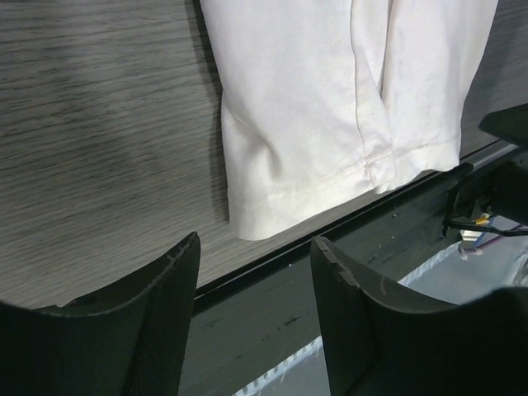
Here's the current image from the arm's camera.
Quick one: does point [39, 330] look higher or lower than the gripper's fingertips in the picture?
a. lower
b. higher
a

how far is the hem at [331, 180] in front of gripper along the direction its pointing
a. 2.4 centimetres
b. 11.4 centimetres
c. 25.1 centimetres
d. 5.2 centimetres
d

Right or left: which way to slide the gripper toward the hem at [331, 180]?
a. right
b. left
a

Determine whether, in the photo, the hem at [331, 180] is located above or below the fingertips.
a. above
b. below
a

